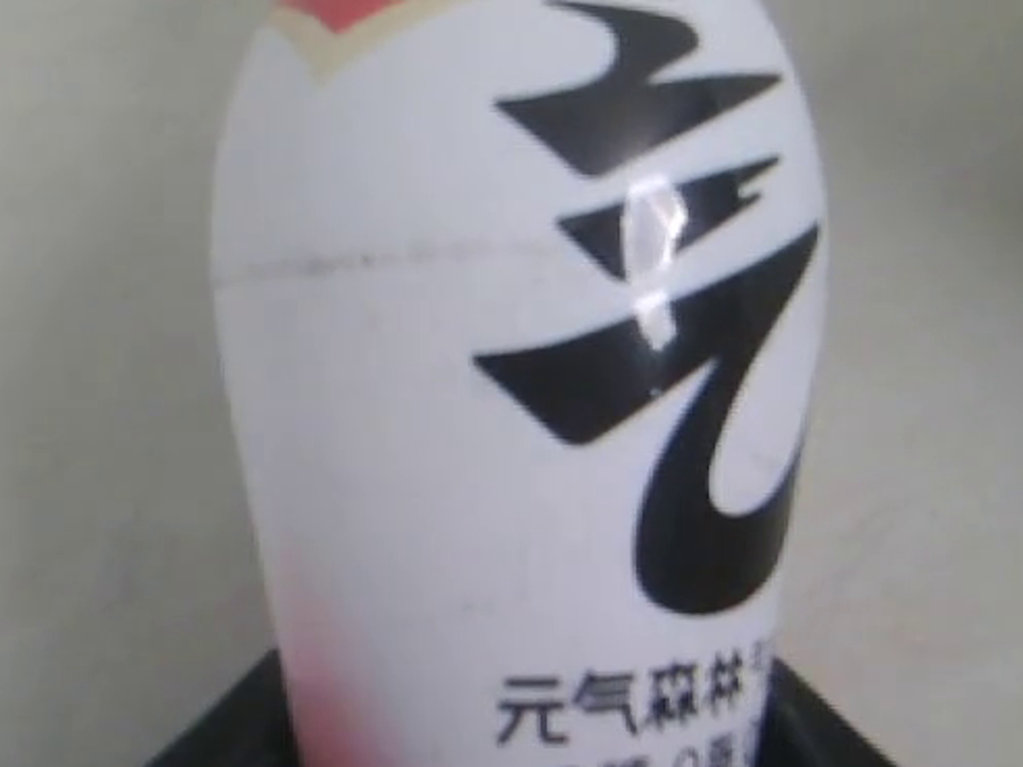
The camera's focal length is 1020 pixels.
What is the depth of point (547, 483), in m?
0.082
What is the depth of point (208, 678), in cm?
15.2
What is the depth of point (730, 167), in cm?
8.5
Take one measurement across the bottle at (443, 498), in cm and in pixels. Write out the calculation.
Actual span ≈ 4.9 cm
Endpoints: (250, 498), (791, 498)
Span in the image = 791 − 250 = 541 px
